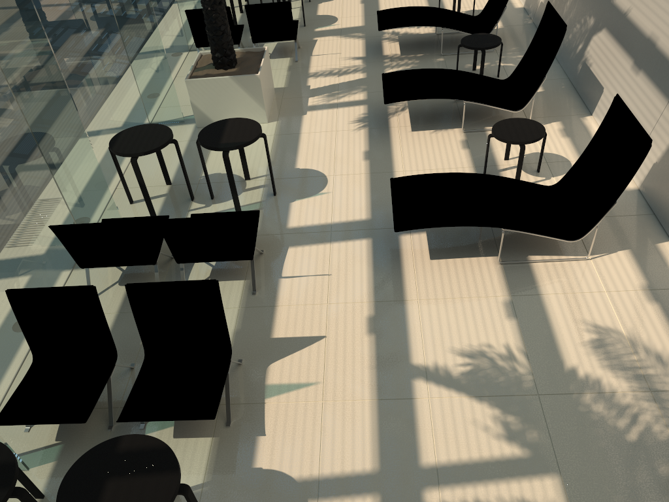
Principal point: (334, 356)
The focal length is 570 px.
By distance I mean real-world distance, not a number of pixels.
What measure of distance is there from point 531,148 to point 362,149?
2.03 meters

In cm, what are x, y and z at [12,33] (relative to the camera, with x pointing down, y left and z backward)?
(-264, 262, -465)

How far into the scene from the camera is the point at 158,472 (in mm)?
3206

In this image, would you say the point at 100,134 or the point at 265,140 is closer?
the point at 265,140

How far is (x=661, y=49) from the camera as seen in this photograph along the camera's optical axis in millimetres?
5924

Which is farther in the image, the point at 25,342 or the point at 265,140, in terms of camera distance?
the point at 265,140

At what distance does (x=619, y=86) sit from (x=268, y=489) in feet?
20.3

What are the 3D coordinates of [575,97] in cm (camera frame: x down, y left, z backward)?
(-348, -322, -763)

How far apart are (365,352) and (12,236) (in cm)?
321

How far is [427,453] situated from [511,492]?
2.02 ft

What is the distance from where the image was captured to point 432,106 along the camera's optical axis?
25.5 ft

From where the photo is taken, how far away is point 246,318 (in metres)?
5.17

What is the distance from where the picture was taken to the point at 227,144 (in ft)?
19.2

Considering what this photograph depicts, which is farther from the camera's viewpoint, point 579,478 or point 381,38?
point 381,38

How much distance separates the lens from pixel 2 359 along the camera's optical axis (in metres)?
4.73

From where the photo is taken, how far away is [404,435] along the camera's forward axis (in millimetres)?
4168

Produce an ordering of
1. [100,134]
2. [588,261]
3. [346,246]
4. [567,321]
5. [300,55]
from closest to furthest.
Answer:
[567,321] < [588,261] < [346,246] < [100,134] < [300,55]

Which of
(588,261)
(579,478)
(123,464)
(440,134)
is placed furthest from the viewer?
(440,134)

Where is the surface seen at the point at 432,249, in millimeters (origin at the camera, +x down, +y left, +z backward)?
(-1065, -966, -5635)

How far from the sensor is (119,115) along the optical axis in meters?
7.13

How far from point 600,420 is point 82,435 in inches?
153

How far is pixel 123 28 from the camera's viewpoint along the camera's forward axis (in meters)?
7.20

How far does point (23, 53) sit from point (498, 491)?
16.8 ft
